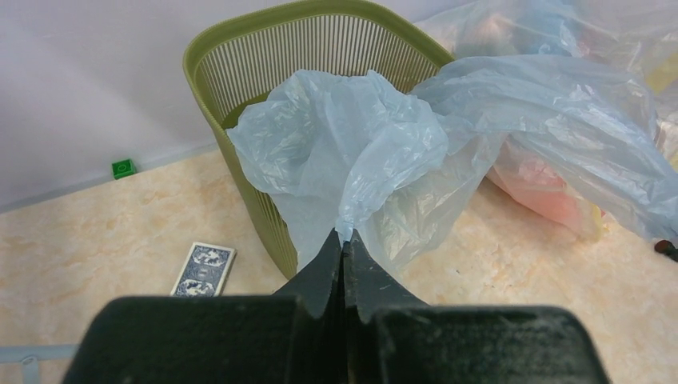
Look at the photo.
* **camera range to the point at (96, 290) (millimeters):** 488
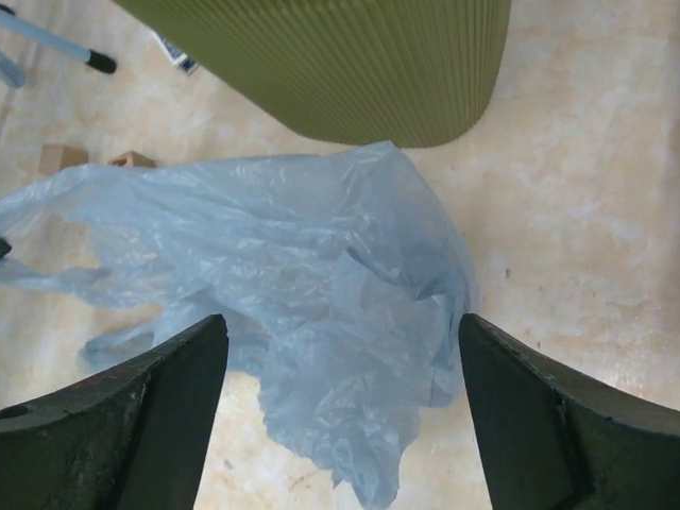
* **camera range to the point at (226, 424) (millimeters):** 398
